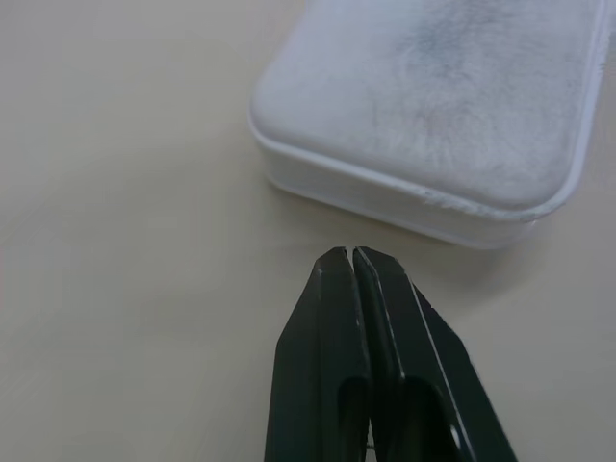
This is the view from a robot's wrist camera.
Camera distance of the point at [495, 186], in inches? Looks like 3.5 in.
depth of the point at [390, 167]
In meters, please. I'd say 0.095 m.
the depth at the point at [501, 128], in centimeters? I'd say 9.4 cm.
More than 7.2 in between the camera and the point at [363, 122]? No.
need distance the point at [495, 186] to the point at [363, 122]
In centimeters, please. I get 3.6 cm.
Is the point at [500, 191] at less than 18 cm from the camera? Yes.
